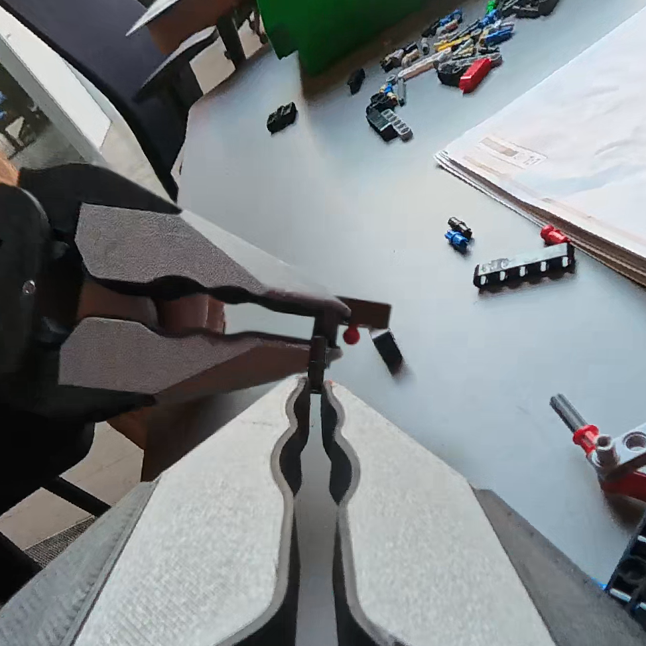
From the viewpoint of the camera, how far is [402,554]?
0.249ft

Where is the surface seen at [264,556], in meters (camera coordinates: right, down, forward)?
(-0.009, 0.036, 0.075)

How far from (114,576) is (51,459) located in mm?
340

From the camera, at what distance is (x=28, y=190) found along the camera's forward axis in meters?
0.208

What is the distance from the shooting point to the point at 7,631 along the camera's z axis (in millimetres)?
62

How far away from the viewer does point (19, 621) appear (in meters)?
0.063

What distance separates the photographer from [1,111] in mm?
4460

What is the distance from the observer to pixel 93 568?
7.3 cm

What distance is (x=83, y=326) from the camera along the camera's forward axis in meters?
0.192

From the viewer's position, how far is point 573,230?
23.3 cm

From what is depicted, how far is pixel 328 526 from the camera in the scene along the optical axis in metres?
0.188

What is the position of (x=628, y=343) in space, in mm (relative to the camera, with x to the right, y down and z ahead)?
(103, 9, 185)

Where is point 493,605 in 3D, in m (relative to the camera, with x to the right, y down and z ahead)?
(0.024, 0.039, 0.067)
